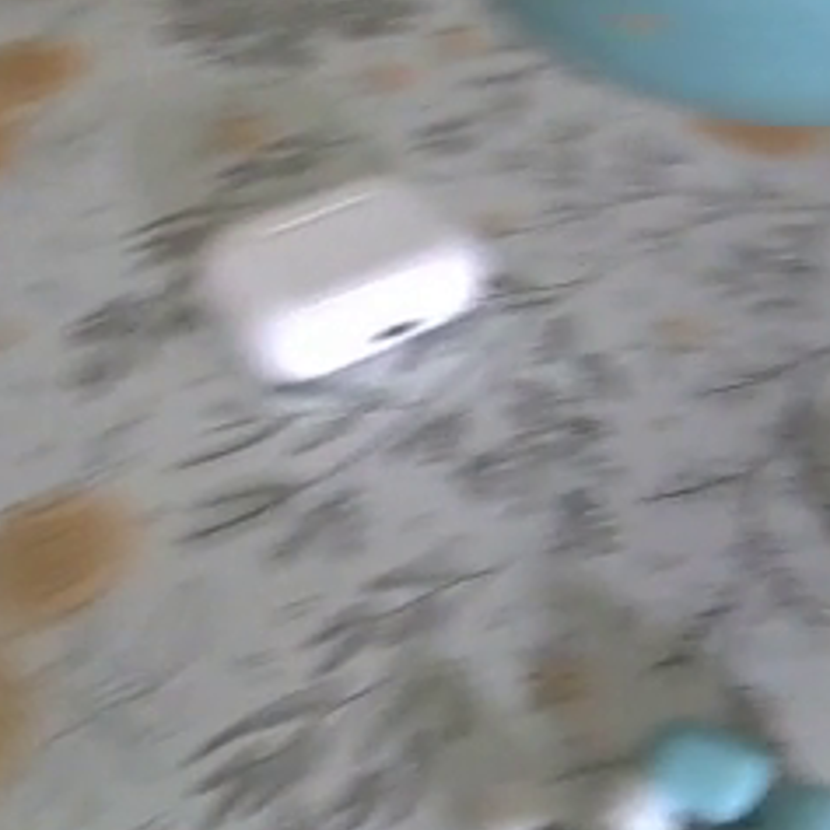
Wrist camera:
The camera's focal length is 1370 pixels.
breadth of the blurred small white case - 5 cm
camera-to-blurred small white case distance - 29 cm
